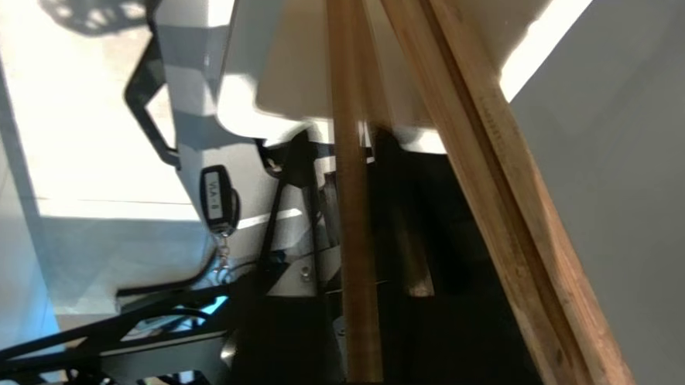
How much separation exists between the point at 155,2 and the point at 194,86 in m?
0.099

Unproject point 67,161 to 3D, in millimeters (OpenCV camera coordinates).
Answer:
(-533, -59, 926)

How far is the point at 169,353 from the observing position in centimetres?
36.6

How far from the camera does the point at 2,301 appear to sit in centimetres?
80.6

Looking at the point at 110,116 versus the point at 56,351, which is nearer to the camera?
the point at 56,351

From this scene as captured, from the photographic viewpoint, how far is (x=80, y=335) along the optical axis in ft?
1.222

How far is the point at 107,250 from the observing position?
122.0 centimetres

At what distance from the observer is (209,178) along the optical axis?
420 mm

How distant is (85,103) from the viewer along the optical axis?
32.45 inches

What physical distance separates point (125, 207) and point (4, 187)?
32.6cm

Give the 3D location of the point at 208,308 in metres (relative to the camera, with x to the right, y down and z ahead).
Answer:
(-0.103, 0.088, 0.378)

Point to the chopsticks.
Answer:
(486, 177)

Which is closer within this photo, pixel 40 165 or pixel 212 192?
pixel 212 192

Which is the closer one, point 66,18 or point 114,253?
point 66,18

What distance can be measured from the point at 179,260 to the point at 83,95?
0.629 meters

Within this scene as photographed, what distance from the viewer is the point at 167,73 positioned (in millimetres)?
529

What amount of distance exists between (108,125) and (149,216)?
1.031 feet

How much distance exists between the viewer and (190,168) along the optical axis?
2.130ft
